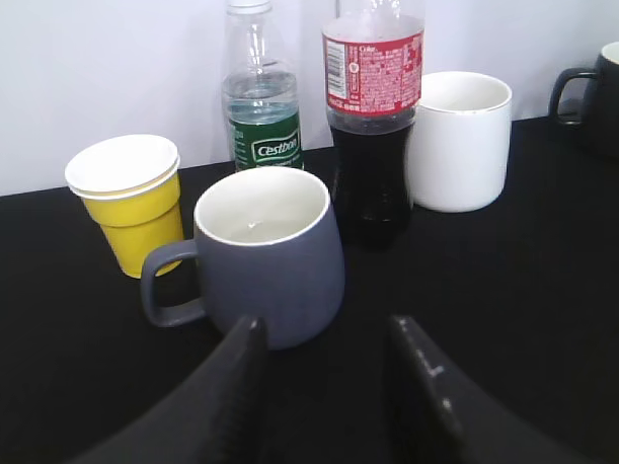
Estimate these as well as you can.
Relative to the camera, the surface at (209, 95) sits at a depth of 438mm.
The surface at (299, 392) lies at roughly 272mm from the camera.
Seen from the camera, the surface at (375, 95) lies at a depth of 293mm.
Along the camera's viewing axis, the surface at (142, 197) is 312mm out.
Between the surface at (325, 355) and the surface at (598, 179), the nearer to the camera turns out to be the surface at (325, 355).
